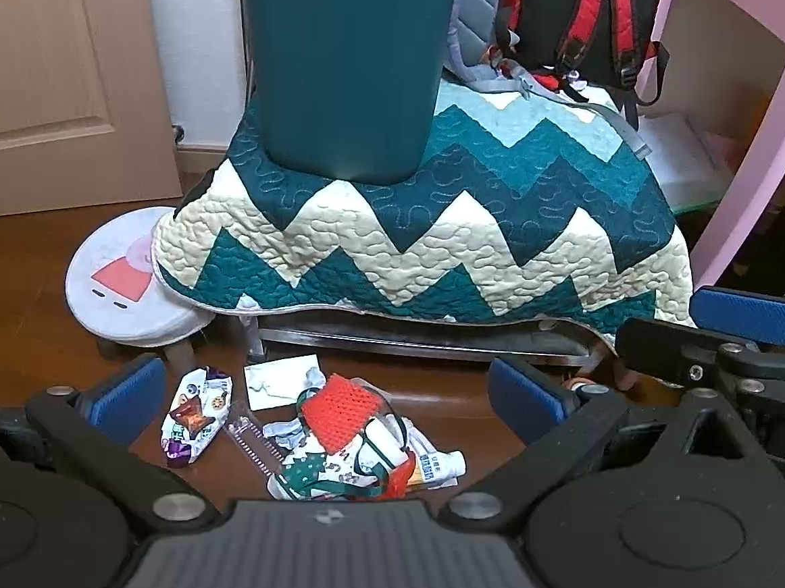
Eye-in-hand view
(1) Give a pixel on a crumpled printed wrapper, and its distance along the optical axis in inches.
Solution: [197, 416], 29 inches
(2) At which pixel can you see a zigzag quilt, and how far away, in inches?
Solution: [436, 227], 22 inches
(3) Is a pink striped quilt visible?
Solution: no
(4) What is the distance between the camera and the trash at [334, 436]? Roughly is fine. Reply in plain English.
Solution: The trash at [334, 436] sits about 25 inches away.
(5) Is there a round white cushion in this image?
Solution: yes
